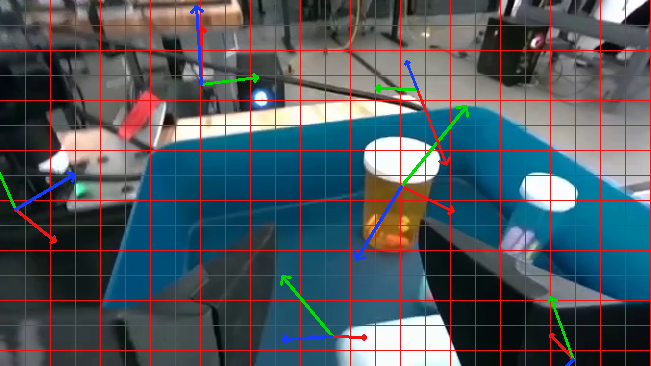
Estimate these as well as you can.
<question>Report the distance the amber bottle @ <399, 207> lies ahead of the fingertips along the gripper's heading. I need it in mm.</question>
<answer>90 mm</answer>
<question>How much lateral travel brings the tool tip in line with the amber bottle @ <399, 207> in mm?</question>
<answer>36 mm to the right</answer>
